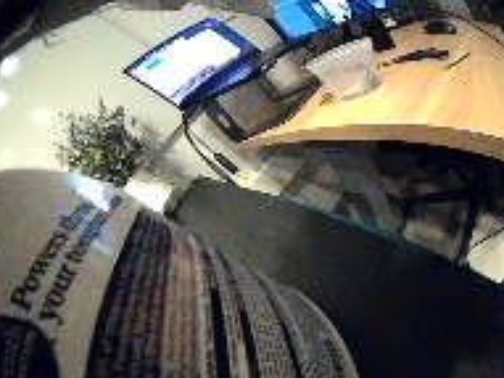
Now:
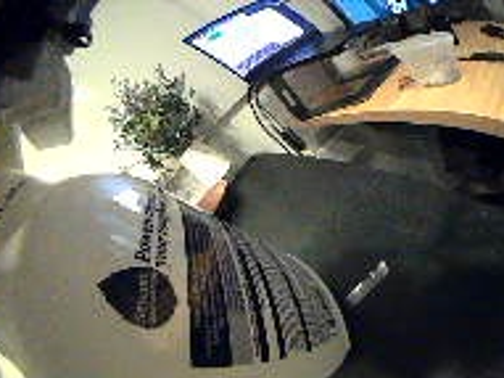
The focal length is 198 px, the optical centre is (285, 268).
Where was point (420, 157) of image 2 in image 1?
[355, 169]
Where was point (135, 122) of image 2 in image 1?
[80, 157]
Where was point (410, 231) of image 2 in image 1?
[288, 262]
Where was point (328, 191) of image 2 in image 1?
[238, 222]
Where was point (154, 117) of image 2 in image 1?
[97, 151]
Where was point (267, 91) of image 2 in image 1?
[203, 116]
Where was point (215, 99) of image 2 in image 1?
[156, 125]
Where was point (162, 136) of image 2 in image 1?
[105, 169]
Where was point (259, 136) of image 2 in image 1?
[198, 160]
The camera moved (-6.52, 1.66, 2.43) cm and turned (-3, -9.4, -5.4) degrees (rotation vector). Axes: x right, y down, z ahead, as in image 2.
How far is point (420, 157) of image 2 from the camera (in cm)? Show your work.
Same point in image 1: (355, 169)
Lens distortion: too large to triangulate
Depth ≈ 36.6 cm
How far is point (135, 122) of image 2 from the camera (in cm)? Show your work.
Same point in image 1: (80, 157)
Lens distortion: too large to triangulate
Depth ≈ 34.2 cm
